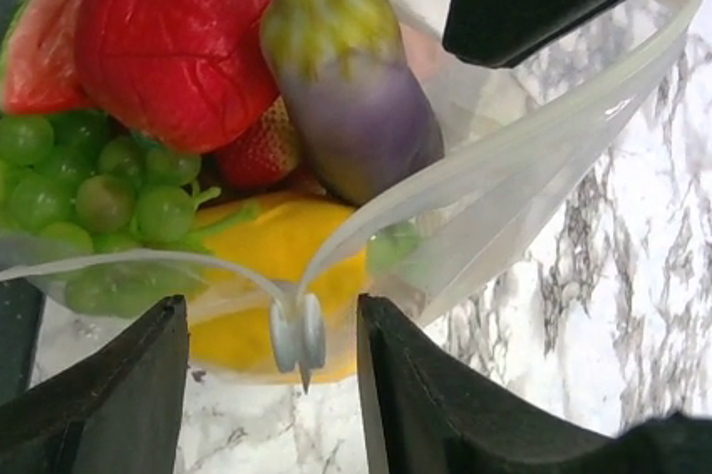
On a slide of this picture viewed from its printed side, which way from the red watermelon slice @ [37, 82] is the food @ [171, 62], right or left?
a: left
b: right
b
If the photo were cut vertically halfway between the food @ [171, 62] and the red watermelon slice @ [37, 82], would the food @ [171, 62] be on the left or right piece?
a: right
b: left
a
